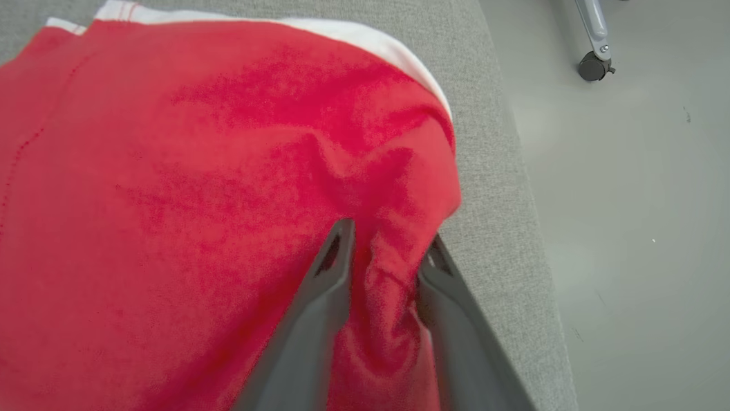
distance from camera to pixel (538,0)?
73.9 centimeters
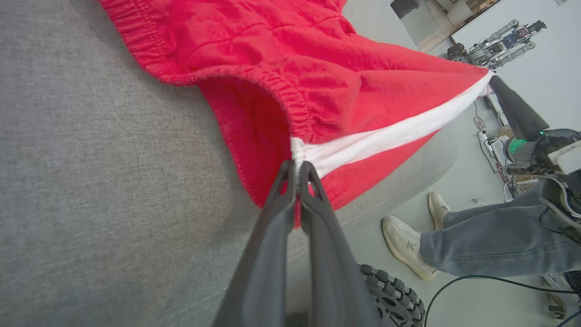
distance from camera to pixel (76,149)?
9.7 centimeters
